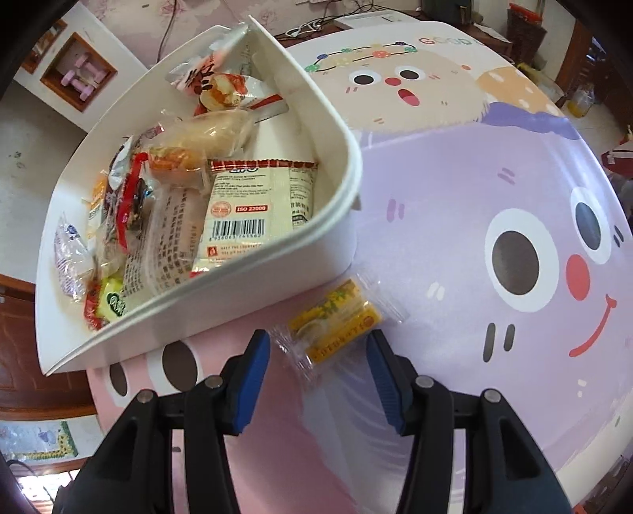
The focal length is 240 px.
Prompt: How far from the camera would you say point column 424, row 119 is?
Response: 143 millimetres

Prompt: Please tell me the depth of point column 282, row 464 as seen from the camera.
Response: 120 millimetres

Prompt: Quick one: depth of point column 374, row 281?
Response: 131 millimetres

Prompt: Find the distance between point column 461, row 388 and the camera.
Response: 107 millimetres

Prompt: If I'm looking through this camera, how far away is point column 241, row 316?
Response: 145 millimetres

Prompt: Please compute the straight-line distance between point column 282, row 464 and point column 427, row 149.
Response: 232 millimetres

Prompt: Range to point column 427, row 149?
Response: 138 millimetres

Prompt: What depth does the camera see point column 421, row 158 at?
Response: 138 millimetres

